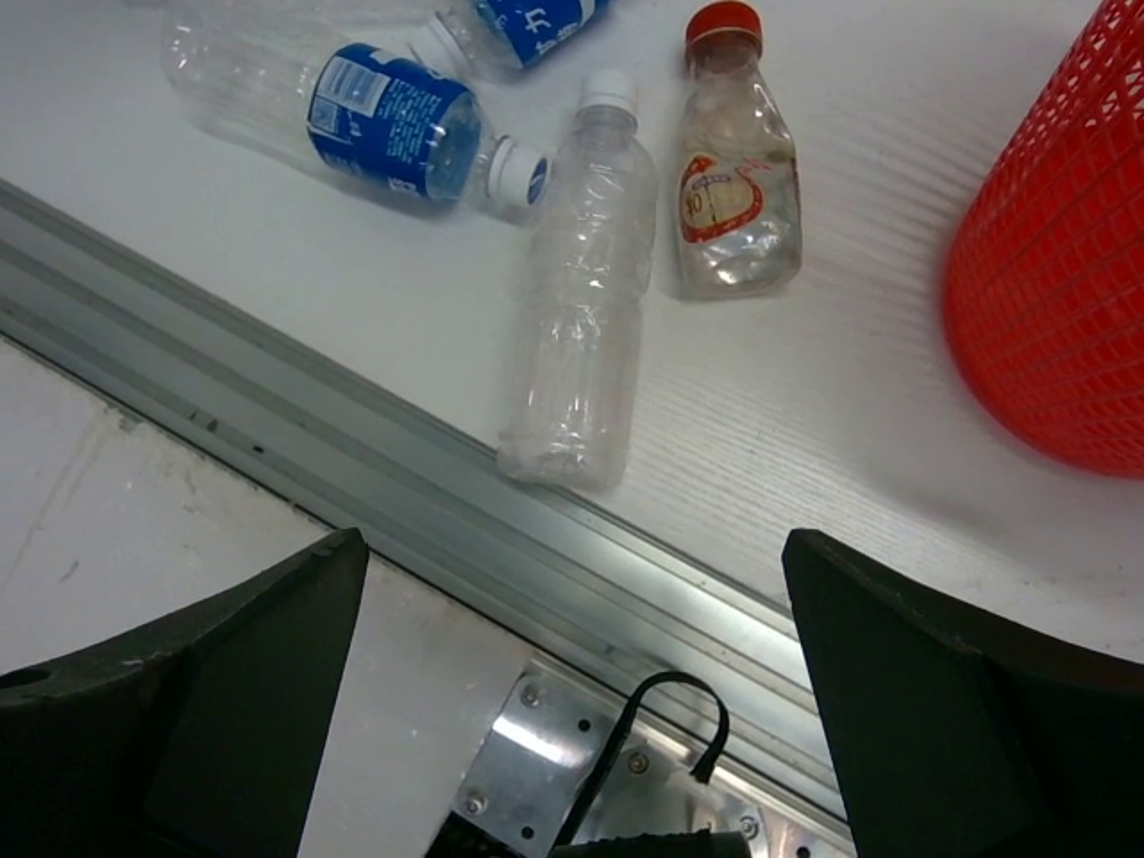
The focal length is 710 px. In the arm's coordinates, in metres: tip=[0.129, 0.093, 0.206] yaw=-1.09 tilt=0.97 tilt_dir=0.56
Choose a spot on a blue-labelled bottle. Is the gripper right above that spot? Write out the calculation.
Blue-labelled bottle: at (263, 79)
Spot straight below the gripper: (624, 531)
Offset right in the image ≈ -0.210 m
Offset up in the image ≈ 0.268 m
Image right, in the arm's axes = (cos(yaw), sin(yaw)) = (cos(-1.09), sin(-1.09)) = (0.462, -0.887)
Image up, in the arm's axes = (-sin(yaw), cos(yaw)) = (0.887, 0.462)
Move = offset right · image right + offset up · image up = -0.210 · (0.462, -0.887) + 0.268 · (0.887, 0.462) = (0.141, 0.310) m
Goal = tip + move = (0.129, 0.093) + (0.141, 0.310) = (0.270, 0.403) m
Distance to move = √(0.141² + 0.310²) = 0.341 m
Lined up (within 0.02 m)? 0.341 ≥ 0.02, so no
